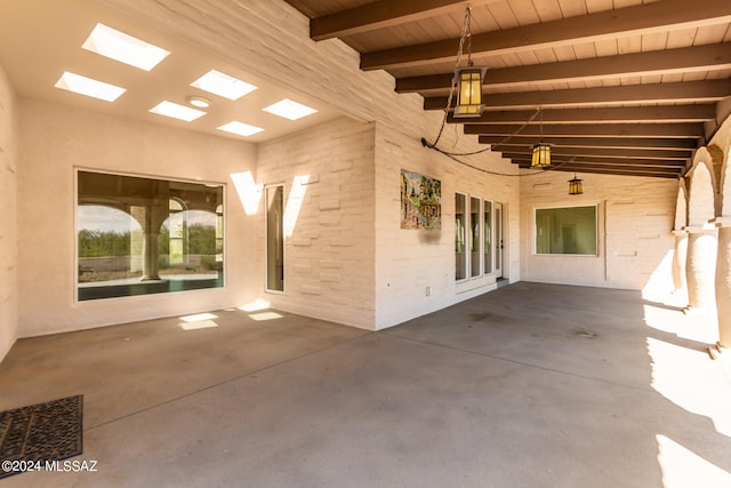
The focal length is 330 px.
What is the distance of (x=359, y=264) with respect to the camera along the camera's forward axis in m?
4.89

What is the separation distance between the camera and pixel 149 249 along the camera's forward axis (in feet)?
18.6

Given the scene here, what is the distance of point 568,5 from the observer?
303 centimetres

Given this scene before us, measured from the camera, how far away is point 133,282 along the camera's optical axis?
5.45 m

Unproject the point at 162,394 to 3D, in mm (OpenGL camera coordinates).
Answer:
(-1705, -1268, -2816)

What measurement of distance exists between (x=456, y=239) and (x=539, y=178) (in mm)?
4482

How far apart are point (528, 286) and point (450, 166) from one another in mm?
4548

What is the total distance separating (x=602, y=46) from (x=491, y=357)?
11.7 ft

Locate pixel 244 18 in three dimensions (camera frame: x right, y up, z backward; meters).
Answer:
(-1.13, 2.10, -3.13)

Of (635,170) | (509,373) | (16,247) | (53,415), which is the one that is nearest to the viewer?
(53,415)

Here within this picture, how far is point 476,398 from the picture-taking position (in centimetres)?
276

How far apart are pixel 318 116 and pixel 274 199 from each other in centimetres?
200

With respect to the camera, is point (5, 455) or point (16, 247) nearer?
point (5, 455)

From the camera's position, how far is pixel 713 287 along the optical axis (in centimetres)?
549

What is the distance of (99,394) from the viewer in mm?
2811

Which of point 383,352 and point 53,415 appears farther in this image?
point 383,352

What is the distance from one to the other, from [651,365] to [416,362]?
2.44m

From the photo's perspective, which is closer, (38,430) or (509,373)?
(38,430)

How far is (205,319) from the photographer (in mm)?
5508

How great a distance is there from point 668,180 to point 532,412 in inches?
334

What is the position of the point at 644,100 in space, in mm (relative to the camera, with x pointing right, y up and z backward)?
(3492, 1800, -4188)

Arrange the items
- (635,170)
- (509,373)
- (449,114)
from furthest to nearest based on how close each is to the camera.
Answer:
1. (635,170)
2. (449,114)
3. (509,373)

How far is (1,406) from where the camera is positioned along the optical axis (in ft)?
8.61
